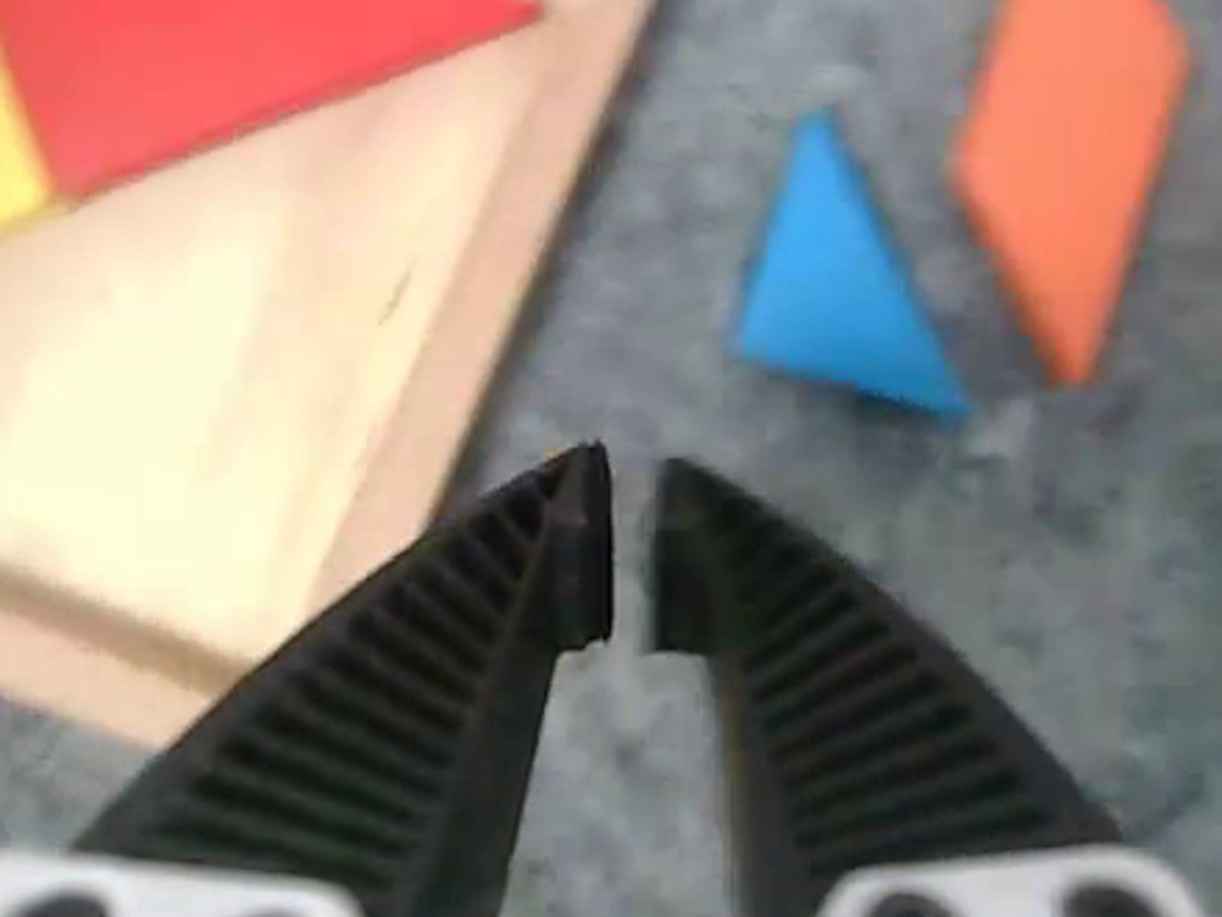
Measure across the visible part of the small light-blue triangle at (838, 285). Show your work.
Physical span ≈ 2.5 cm
Endpoints: (740, 329), (903, 257)
Apparent span = √((903 − 740)² + (329 − 257)²) = 178 px
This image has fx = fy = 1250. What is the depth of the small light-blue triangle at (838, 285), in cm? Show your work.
Distance from the camera = focal length × physical span / apparent span = 1250 × 2.5 / 178 = 17.6 cm
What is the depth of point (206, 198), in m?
0.173
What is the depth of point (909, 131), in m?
0.179
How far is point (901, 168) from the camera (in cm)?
17.8
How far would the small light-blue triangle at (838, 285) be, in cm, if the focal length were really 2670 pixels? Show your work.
Distance from the camera = focal length × physical span / apparent span = 2670 × 2.5 / 178 = 37.5 cm
